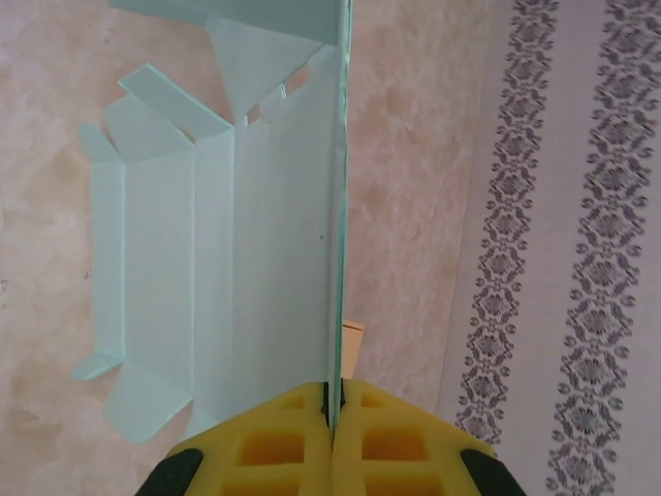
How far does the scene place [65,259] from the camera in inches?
11.99

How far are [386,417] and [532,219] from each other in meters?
0.573

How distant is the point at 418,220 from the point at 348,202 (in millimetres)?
138

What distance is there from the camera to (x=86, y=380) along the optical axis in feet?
1.038

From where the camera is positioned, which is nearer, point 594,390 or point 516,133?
point 594,390

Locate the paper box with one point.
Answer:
(239, 259)

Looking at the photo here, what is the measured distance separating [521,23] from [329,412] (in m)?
0.737

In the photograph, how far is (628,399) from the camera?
18.00 inches

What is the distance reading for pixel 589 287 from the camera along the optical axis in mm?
504

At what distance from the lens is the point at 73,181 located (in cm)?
30.5

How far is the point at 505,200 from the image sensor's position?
1.976ft

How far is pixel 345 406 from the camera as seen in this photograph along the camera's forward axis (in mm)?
78

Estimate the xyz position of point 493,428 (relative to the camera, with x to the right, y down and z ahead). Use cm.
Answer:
(22.7, 24.6, 56.3)

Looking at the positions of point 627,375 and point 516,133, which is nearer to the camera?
point 627,375

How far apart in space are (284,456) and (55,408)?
320mm

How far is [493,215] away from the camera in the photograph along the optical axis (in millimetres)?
614

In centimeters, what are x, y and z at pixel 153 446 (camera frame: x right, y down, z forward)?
(-15.6, 17.1, 35.4)
